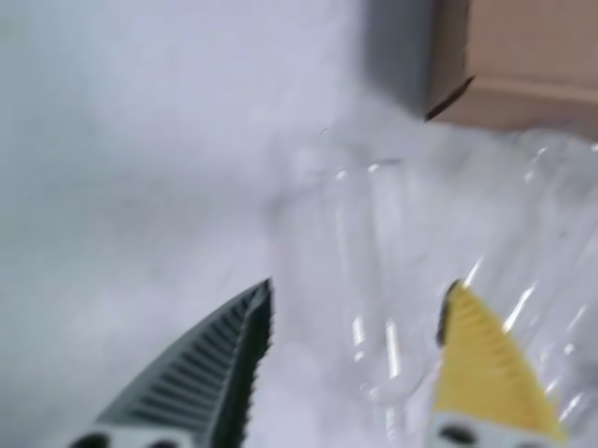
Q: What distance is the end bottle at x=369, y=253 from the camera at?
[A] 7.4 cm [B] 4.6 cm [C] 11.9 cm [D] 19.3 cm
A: [D]
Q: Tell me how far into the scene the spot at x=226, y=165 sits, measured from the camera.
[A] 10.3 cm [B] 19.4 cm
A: [B]
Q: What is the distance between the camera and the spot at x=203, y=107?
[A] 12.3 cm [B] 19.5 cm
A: [B]
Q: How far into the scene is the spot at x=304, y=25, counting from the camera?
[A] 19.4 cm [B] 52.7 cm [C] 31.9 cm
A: [A]
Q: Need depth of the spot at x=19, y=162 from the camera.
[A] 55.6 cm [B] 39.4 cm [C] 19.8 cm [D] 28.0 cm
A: [C]
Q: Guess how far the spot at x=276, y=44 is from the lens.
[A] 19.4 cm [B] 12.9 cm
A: [A]
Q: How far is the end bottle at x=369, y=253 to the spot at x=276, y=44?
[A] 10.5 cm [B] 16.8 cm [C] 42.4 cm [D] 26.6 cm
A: [A]
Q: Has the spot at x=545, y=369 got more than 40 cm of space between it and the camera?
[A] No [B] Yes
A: [A]
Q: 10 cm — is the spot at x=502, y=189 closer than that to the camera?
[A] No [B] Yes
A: [A]
